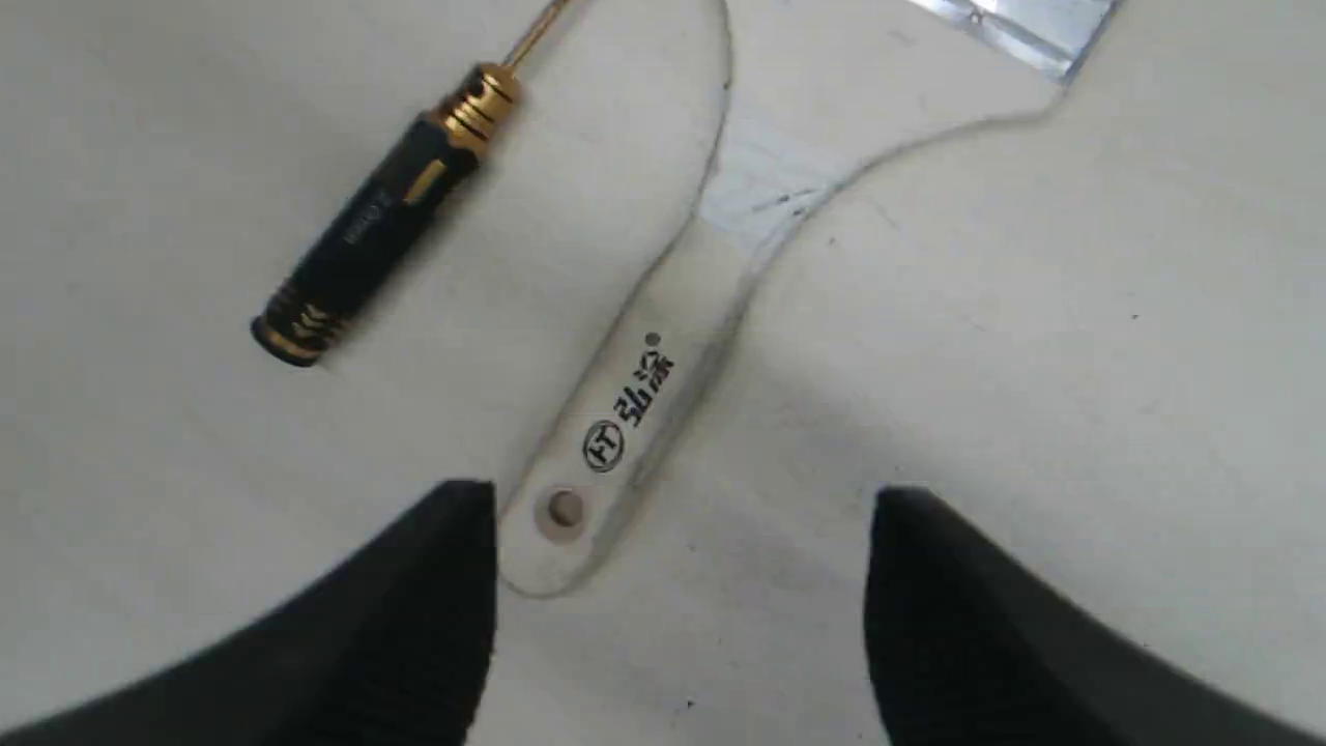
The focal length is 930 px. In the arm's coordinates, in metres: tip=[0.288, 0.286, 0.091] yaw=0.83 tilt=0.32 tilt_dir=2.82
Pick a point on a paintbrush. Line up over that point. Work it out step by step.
Paintbrush: at (632, 404)
Going straight down, the gripper lands at: (732, 424)
Error right in the image ≈ -0.024 m
Error up in the image ≈ 0.005 m
Image right, in the arm's axes = (cos(yaw), sin(yaw)) = (cos(0.83), sin(0.83)) = (0.675, 0.738)
Image up, in the arm's axes = (-sin(yaw), cos(yaw)) = (-0.738, 0.675)
Move = error right · image right + error up · image up = -0.024 · (0.675, 0.738) + 0.005 · (-0.738, 0.675) = (-0.020, -0.014) m
New position = tip + move = (0.288, 0.286) + (-0.020, -0.014) = (0.268, 0.272) m
Length of the move = √((-0.020)² + (-0.014)²) = 0.024 m
Lined up to begin with (within 0.02 m)? 0.024 ≥ 0.02, so no
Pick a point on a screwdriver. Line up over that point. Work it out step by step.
Screwdriver: at (363, 228)
Going straight down, the gripper lands at: (732, 424)
Error right in the image ≈ -0.090 m
Error up in the image ≈ 0.046 m
Image right, in the arm's axes = (cos(yaw), sin(yaw)) = (cos(0.83), sin(0.83)) = (0.675, 0.738)
Image up, in the arm's axes = (-sin(yaw), cos(yaw)) = (-0.738, 0.675)
Move = error right · image right + error up · image up = -0.090 · (0.675, 0.738) + 0.046 · (-0.738, 0.675) = (-0.095, -0.035) m
New position = tip + move = (0.288, 0.286) + (-0.095, -0.035) = (0.193, 0.251) m
Length of the move = √((-0.095)² + (-0.035)²) = 0.101 m
Lined up to begin with (within 0.02 m)? 0.101 ≥ 0.02, so no
